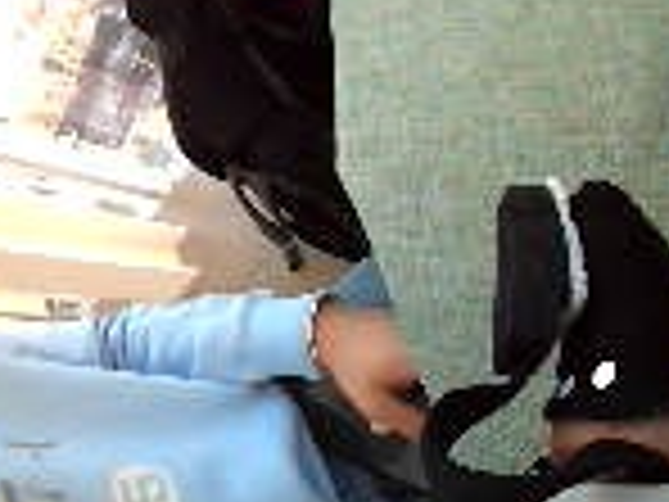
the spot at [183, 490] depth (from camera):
18 centimeters
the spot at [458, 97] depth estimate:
16 centimeters
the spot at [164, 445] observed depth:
20 centimeters
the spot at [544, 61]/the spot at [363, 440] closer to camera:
The spot at [544, 61]
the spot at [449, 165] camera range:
16 centimeters
